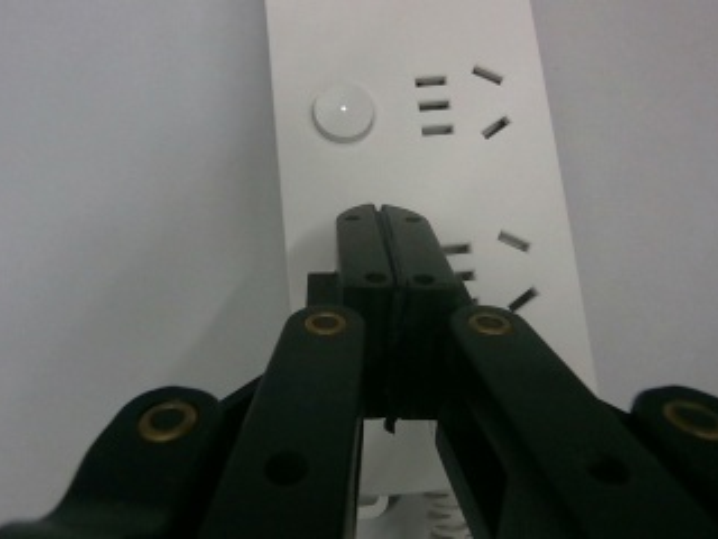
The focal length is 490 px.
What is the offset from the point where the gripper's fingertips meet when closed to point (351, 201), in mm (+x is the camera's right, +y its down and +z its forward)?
(-8, -18, 3)

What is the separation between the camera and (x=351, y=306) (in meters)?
0.08

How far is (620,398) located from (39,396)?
0.539 ft

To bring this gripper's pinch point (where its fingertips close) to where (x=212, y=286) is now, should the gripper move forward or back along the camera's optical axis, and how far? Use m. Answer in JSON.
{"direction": "forward", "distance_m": 0.028}

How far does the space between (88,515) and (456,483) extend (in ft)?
0.17

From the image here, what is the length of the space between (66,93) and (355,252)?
0.12 m

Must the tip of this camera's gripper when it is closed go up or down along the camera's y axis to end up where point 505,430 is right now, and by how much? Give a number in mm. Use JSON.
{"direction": "down", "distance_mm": 17}

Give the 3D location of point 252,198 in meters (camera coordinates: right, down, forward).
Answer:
(-0.032, -0.021, 0.145)

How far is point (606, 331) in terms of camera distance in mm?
144

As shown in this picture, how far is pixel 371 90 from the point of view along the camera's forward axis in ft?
0.39

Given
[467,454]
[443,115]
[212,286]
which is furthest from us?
[212,286]

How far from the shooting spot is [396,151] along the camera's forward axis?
118 mm

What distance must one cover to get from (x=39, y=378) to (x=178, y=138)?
0.08 m

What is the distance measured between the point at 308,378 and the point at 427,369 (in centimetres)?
2.7

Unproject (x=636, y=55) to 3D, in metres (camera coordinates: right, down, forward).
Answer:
(0.090, -0.070, 0.160)

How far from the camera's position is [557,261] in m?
0.12

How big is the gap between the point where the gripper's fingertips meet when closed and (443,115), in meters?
0.04

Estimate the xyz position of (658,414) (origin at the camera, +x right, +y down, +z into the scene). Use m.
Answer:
(0.037, 0.018, 0.062)

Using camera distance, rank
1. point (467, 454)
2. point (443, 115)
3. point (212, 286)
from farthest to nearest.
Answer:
point (212, 286) > point (443, 115) > point (467, 454)

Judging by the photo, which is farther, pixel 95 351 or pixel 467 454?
pixel 95 351

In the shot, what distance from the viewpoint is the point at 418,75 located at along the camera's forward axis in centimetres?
12.1

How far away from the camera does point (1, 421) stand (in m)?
0.13

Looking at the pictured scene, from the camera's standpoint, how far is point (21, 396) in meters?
0.13

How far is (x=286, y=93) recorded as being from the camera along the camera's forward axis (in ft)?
0.39

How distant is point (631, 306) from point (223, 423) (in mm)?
128

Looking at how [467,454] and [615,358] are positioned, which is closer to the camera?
[467,454]
